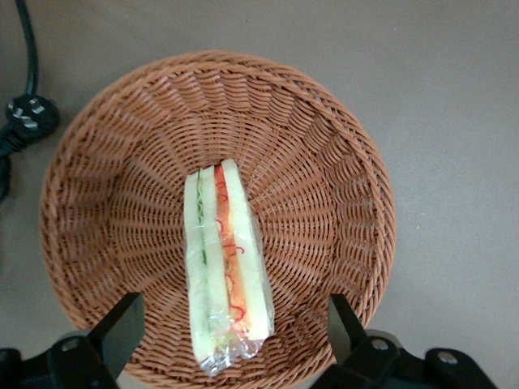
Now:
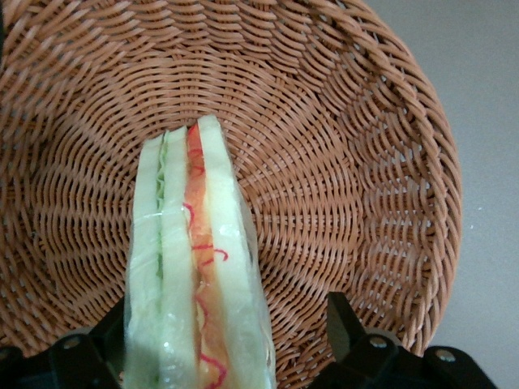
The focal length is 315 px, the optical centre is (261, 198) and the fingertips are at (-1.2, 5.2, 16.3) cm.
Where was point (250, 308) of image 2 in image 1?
[257, 280]
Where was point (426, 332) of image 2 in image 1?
[375, 299]
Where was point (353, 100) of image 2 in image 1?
[324, 145]
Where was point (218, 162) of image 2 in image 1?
[236, 192]
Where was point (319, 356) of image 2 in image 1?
[308, 320]
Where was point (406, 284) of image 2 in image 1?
[363, 268]
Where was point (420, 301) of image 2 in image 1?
[370, 278]
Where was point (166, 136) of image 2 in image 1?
[201, 173]
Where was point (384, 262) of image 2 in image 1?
[350, 254]
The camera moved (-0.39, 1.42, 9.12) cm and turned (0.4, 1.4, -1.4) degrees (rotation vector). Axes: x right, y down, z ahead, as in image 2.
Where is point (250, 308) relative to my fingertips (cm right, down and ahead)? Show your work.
Same point in image 1: (257, 280)
Lens distortion: small
Corrected for the turn = (257, 280) rotated by (-0.4, -1.4, 1.4) degrees = (247, 282)
Shift in y = 282 − 308 = -26 px
Pixels from centre = 282 − 198 = 84 px
Depth = (focal length × move down − pixels from centre × move ahead) / shift = (315 × 1.42 − 84 × 9.12) / (-26) = (447.3 − 766.08) / (-26) = -318.78 / (-26) = 12.3 cm
Right of the camera = (x − centre x) × depth / focal length = (250 − 261) × 12.3 / 315 = -0.4 cm
Down from the camera = (y − centre y) × depth / focal length = (308 − 198) × 12.3 / 315 = 4.3 cm
From the fingertips = (right, down, depth) − fingertips = (-0.4, 4.3, 12.3) − (-1.2, 5.2, 16.3) = (0.8, -0.9, -4.0) cm
Between the fingers? maybe
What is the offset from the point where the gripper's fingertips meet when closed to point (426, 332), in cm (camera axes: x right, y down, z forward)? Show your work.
Same point in image 1: (375, 299)
Lens distortion: small
Corrected for the turn = (375, 299) rotated by (-0.4, -1.4, 1.4) degrees = (364, 303)
Shift in x = 364 − 426 = -62 px
Pixels from centre = 364 − 261 = 103 px
Depth = (focal length × move right − pixels from centre × move ahead) / shift = (315 × (-0.39) − 103 × 9.12) / (-62) = (-122.85 − 939.36) / (-62) = -1062.21 / (-62) = 17.1 cm
Right of the camera = (x − centre x) × depth / focal length = (426 − 261) × 17.1 / 315 = 9.0 cm
Down from the camera = (y − centre y) × depth / focal length = (332 − 198) × 17.1 / 315 = 7.3 cm
From the fingertips = (right, down, depth) − fingertips = (9.0, 7.3, 17.1) − (-1.2, 5.2, 16.3) = (10.2, 2.1, 0.8) cm
Between the fingers? no
